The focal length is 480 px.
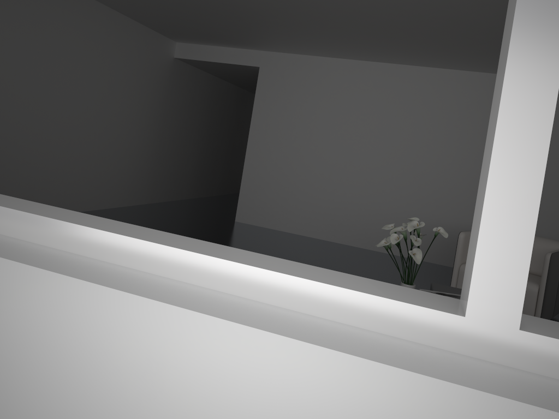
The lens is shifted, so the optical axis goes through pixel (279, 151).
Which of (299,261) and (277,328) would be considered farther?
(299,261)

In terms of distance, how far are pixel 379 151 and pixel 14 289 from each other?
543cm

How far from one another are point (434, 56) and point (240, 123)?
540 cm

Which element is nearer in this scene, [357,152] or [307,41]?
[307,41]

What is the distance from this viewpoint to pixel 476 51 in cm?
511

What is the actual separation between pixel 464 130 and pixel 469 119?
157 millimetres

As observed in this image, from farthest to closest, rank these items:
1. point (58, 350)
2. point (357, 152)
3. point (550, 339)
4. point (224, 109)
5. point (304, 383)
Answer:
point (224, 109) > point (357, 152) > point (58, 350) > point (304, 383) > point (550, 339)

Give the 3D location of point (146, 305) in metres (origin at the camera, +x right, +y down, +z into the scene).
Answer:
(-0.36, 0.41, 1.29)

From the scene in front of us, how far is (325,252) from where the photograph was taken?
5736 mm

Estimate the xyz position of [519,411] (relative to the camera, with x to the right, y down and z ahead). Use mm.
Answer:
(513, 555, 1027)

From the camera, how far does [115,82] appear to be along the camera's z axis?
611 centimetres

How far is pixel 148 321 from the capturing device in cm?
129

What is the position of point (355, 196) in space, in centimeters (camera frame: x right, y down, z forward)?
(103, 60, 648)

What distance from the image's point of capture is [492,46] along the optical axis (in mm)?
4833

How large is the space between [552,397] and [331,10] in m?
4.19

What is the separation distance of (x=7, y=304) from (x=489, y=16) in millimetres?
3924

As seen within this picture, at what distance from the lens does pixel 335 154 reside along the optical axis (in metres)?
6.58

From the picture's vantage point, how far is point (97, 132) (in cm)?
593

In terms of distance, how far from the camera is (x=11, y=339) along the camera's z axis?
1.42 meters

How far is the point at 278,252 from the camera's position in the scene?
5.36 meters

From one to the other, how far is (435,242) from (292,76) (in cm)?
294

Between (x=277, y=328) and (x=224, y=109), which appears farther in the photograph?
(x=224, y=109)

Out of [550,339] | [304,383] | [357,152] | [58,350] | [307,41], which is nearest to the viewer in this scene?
[550,339]
